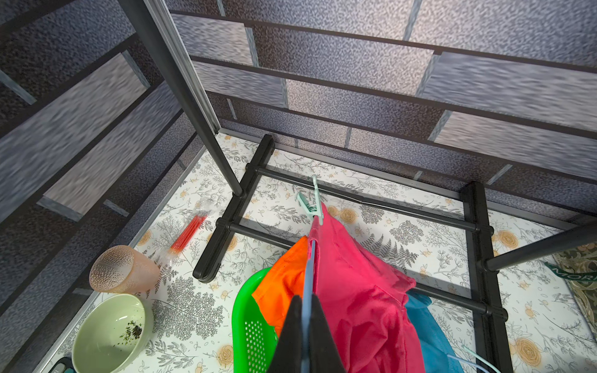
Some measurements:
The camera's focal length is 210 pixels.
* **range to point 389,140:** 52.2 cm
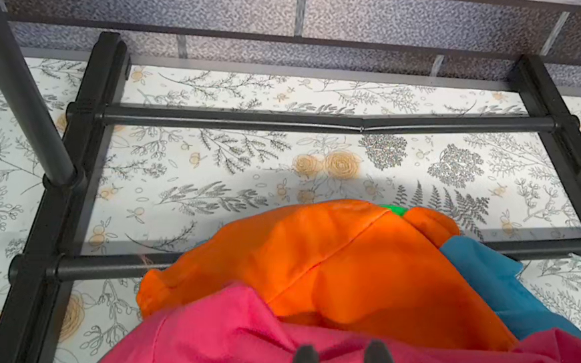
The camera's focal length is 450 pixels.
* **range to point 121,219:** 46.1 cm
